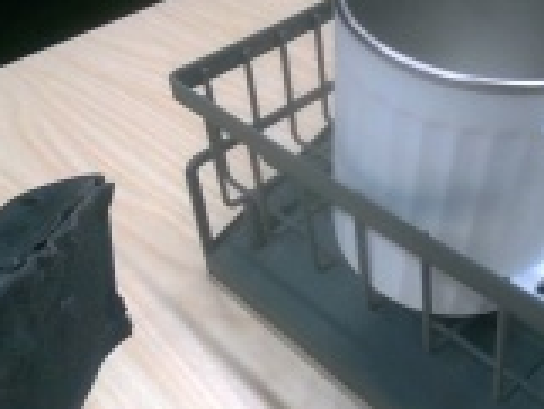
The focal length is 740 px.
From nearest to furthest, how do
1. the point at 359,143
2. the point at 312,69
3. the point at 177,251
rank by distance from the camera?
the point at 359,143, the point at 177,251, the point at 312,69

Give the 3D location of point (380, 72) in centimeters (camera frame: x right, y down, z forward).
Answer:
(2.7, -3.3, 18.2)

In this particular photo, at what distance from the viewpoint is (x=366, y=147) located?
0.205 m

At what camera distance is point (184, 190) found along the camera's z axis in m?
0.394

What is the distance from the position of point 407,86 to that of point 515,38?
0.085m

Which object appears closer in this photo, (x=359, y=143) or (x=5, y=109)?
(x=359, y=143)

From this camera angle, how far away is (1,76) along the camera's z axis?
51.7 centimetres

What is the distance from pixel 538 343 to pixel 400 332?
5.1 centimetres

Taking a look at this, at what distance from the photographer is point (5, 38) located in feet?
3.373

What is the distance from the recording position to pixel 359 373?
10.82 inches

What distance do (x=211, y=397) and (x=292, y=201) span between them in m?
0.091

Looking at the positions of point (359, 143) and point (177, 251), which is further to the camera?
point (177, 251)

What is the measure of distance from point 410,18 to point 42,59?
1.170 feet

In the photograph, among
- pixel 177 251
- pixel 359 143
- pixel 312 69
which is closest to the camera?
pixel 359 143

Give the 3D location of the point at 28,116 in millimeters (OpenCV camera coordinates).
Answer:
(-152, -56, 471)

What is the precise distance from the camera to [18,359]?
7.4 cm

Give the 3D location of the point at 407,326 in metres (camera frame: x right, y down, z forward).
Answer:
(0.052, 0.046, 0.279)

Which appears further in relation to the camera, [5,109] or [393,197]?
[5,109]

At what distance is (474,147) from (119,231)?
0.232m

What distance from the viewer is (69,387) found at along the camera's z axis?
8.6cm

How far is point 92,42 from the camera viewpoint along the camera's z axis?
1.775 feet

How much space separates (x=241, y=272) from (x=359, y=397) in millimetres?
75

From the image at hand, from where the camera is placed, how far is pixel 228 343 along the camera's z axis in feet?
1.023
